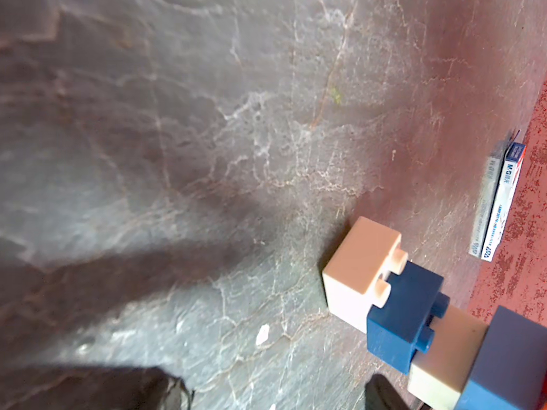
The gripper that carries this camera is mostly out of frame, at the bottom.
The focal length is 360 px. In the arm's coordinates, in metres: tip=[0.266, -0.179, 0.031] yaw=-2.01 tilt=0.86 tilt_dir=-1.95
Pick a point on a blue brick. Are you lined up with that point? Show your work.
Blue brick: pixel (398, 332)
Going straight down, the gripper lands at: (216, 350)
Gap right in the picture ≈ 0.061 m
Gap up in the picture ≈ -0.018 m, after correcting for the viewing angle (in raw pixels, the point is above the landing spot)
Picture right, in the arm's axes = (cos(yaw), sin(yaw)) = (cos(-2.01), sin(-2.01)) = (-0.425, -0.905)
Picture up, in the arm's axes = (-sin(yaw), cos(yaw)) = (0.905, -0.425)
Move = gap right × picture right + gap up × picture up = 0.061 × (-0.425, -0.905) + (-0.018) × (0.905, -0.425) = (-0.042, -0.048) m
Goal = tip + move = (0.266, -0.179) + (-0.042, -0.048) = (0.224, -0.227) m
Length of the move = √((-0.042)² + (-0.048)²) = 0.064 m
Lined up (within 0.02 m)? 0.064 ≥ 0.02, so no
